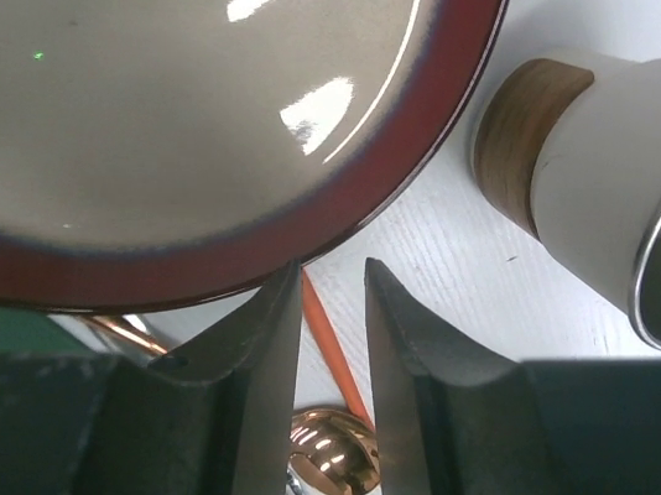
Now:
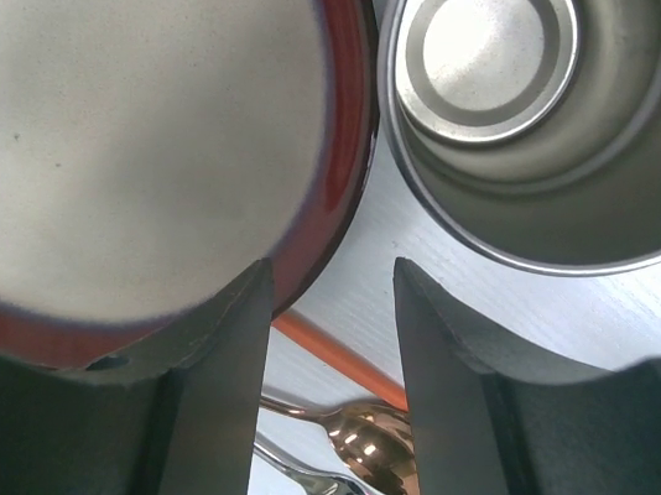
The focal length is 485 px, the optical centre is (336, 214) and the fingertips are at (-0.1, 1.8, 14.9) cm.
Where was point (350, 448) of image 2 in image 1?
[321, 454]
